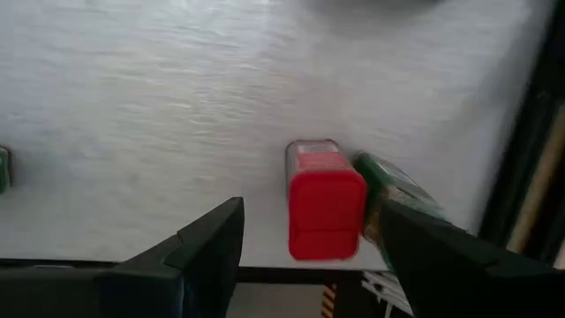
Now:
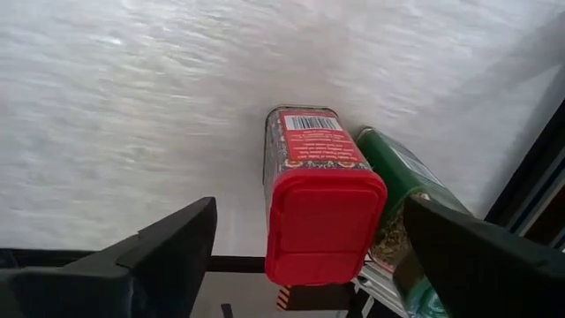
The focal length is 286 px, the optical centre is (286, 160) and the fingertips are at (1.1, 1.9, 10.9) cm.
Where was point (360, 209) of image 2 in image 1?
[349, 196]
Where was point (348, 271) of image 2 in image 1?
[348, 246]
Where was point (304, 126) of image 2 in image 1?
[311, 150]
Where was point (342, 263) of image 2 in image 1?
[342, 239]
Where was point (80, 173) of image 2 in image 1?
[156, 199]
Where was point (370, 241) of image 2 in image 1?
[360, 222]
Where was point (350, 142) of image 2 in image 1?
[342, 157]
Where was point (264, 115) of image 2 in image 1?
[284, 147]
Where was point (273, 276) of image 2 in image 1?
[294, 252]
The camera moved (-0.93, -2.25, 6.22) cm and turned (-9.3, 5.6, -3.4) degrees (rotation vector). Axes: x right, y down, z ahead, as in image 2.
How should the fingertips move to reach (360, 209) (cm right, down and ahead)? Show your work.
Same point in image 1: (349, 196)
Lens distortion: small
Without the rotation = (349, 196) rotated by (9.3, -5.6, 3.4) degrees = (319, 152)
Shift in y = 152 - 209 = -57 px
Pixels from centre = 152 - 160 = -8 px
Depth = (focal length · move down - pixels from centre · move ahead) / shift = (286 · (-2.25) - (-8) · 6.22) / (-57) = (-643.5 - (-49.76)) / (-57) = -593.74 / (-57) = 10.4 cm
Right of the camera = (x - centre x) · depth / focal length = (360 - 286) · 10.4 / 286 = 2.7 cm
Down from the camera = (y - centre y) · depth / focal length = (209 - 160) · 10.4 / 286 = 1.8 cm
Offset = (right, down, depth) - fingertips = (2.7, 1.8, 10.4) - (1.1, 1.9, 10.9) = (1.6, -0.1, -0.5) cm
Between the fingers? yes
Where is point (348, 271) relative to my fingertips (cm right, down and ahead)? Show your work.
Same point in image 1: (348, 246)
Lens distortion: small
Without the rotation = (348, 246) rotated by (9.3, -5.6, 3.4) degrees = (314, 199)
Shift in y = 199 - 271 = -72 px
Pixels from centre = 199 - 160 = 39 px
Depth = (focal length · move down - pixels from centre · move ahead) / shift = (286 · (-2.25) - 39 · 6.22) / (-72) = (-643.5 - 242.58) / (-72) = -886.08 / (-72) = 12.3 cm
Right of the camera = (x - centre x) · depth / focal length = (348 - 286) · 12.3 / 286 = 2.7 cm
Down from the camera = (y - centre y) · depth / focal length = (271 - 160) · 12.3 / 286 = 4.8 cm
Offset = (right, down, depth) - fingertips = (2.7, 4.8, 12.3) - (1.1, 1.9, 10.9) = (1.6, 2.9, 1.4) cm
Between the fingers? no
